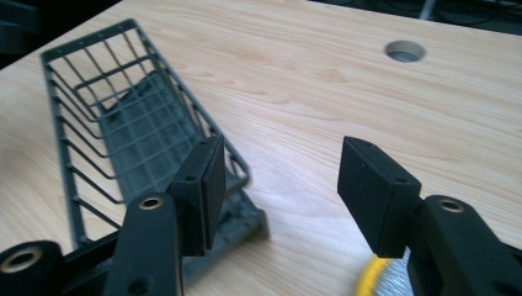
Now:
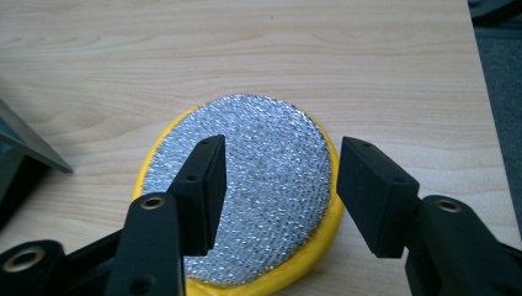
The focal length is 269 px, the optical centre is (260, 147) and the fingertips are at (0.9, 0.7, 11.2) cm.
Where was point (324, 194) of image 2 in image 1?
out of view
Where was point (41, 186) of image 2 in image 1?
[247, 243]
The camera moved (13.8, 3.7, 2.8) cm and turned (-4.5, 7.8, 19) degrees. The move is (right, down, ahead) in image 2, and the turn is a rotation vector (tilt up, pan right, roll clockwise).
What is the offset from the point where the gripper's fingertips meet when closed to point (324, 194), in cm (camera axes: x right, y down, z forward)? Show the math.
Match in image 1: out of view, so can't triangulate
Depth by eye ≈ 13.0 cm
Right of the camera = (x - centre x) · depth / focal length = (324 - 260) · 13.0 / 269 = 3.1 cm
Down from the camera = (y - centre y) · depth / focal length = (194 - 147) · 13.0 / 269 = 2.3 cm
Offset = (right, down, depth) - fingertips = (3.1, 2.3, 13.0) - (0.9, 0.7, 11.2) = (2.2, 1.6, 1.8) cm
If I closed now, would that point be between the fingertips? no
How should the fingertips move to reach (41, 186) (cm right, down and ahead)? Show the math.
Match in image 1: (247, 243)
Lens distortion: small
Without the rotation = (247, 243) rotated by (4.5, -7.8, -19) degrees = (240, 226)
Parallax in x = 240 - 41 = 199 px
Pixels from centre = 240 - 260 = -20 px
Depth = (focal length · move right - pixels from centre · move ahead) / parallax = (269 · 13.8 - (-20) · 2.8) / 199 = (3712.2 - (-56)) / 199 = 3768.2 / 199 = 18.9 cm
Right of the camera ≈ -15.6 cm
Down from the camera ≈ 2.8 cm
Offset = (right, down, depth) - fingertips = (-15.6, 2.8, 18.9) - (0.9, 0.7, 11.2) = (-16.5, 2.1, 7.7) cm
If I closed now, would that point be between the fingertips? no
